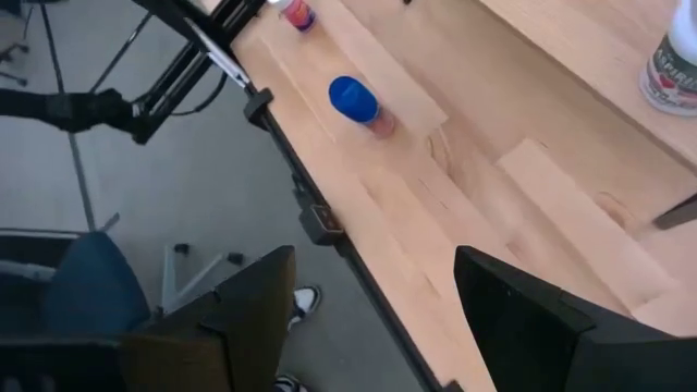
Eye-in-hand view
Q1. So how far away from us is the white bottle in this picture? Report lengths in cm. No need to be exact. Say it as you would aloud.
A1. nineteen centimetres

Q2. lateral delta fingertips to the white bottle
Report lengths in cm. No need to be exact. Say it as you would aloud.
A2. right sixteen centimetres

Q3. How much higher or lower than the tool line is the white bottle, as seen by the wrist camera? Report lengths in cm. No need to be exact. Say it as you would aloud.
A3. up five centimetres

